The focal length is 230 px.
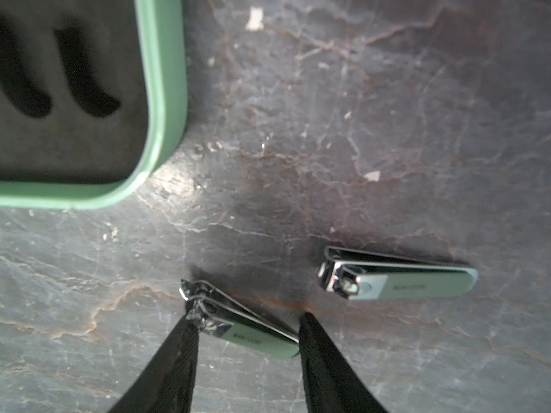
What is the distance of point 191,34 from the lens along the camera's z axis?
0.058 m

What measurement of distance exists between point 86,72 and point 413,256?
11.7cm

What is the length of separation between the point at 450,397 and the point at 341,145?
5.53 inches

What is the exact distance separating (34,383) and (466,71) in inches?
8.75

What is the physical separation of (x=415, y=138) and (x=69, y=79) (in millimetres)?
96

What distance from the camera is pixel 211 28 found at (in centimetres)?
5.8

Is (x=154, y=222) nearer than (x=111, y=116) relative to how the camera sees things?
No

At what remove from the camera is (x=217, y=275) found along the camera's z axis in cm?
9.1

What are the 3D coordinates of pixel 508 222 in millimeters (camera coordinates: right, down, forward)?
(79, 5, 90)

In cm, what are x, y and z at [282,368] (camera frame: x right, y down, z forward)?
(0.3, 7.3, 11.6)

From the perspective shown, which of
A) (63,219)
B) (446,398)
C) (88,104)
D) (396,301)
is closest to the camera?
(88,104)

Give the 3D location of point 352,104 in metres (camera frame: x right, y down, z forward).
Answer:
(0.021, -0.027, 0.069)

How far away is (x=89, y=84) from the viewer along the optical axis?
0.055 meters

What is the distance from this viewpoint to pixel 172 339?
77mm

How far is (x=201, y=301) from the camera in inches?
3.49

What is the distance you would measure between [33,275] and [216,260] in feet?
0.251

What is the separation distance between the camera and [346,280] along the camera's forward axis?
8.0 centimetres

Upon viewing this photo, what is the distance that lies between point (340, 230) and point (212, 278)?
0.051 metres

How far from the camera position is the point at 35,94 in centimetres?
5.5

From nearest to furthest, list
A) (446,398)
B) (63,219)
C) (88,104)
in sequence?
(88,104), (63,219), (446,398)

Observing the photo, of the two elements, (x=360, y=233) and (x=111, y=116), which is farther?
(x=360, y=233)

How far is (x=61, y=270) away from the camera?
85mm
